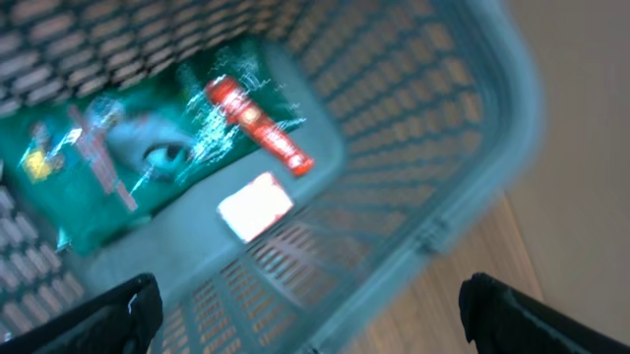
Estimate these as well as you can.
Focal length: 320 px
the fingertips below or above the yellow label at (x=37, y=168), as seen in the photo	below
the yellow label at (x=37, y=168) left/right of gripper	left
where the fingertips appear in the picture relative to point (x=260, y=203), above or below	below
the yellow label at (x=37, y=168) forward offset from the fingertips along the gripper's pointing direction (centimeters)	20.8
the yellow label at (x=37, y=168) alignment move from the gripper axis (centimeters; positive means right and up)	[-26.9, -5.5]
